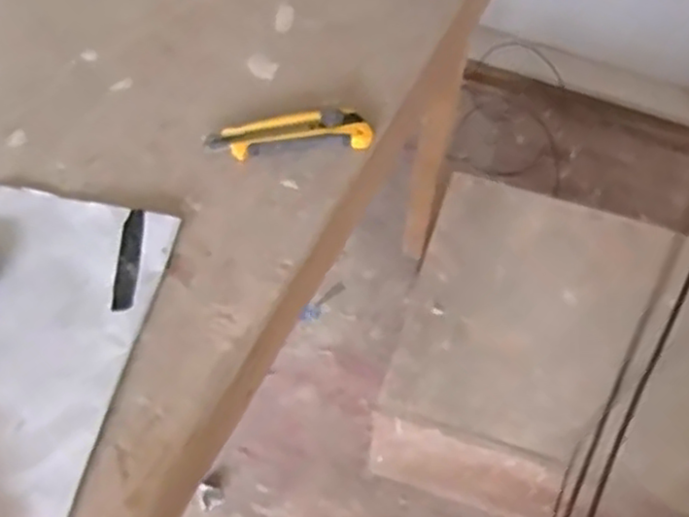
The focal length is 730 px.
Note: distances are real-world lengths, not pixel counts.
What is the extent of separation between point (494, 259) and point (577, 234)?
13.1 centimetres

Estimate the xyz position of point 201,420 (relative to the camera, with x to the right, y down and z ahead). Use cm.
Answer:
(-10.9, 12.3, 55.2)

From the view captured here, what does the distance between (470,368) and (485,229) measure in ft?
0.721

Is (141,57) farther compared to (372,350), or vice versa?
(372,350)

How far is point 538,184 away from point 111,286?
1212 mm

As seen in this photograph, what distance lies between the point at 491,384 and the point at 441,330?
100 mm

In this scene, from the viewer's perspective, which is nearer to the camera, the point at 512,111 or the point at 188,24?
the point at 188,24

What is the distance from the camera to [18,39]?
724 millimetres

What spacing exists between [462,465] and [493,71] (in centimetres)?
94.5

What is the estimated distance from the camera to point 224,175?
65.0 centimetres

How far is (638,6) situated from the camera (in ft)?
4.809

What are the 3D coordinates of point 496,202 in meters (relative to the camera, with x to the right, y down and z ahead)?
(0.228, -0.084, 1.098)

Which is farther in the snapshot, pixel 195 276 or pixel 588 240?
pixel 588 240

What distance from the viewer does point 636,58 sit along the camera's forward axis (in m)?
1.547

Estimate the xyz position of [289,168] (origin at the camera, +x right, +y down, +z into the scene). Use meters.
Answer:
(-0.050, -0.081, 0.653)

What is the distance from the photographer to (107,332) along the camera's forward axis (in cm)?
57.0

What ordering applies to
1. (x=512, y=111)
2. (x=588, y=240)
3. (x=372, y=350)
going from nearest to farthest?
(x=588, y=240)
(x=372, y=350)
(x=512, y=111)

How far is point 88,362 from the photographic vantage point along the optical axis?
56.0cm

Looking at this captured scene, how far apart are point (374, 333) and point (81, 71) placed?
0.834 m

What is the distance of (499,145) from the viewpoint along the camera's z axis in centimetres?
161.2

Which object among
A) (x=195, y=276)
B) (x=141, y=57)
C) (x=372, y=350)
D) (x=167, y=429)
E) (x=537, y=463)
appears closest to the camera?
(x=167, y=429)

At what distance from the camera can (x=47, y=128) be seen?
67.9 centimetres

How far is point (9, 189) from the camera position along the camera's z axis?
24.90 inches
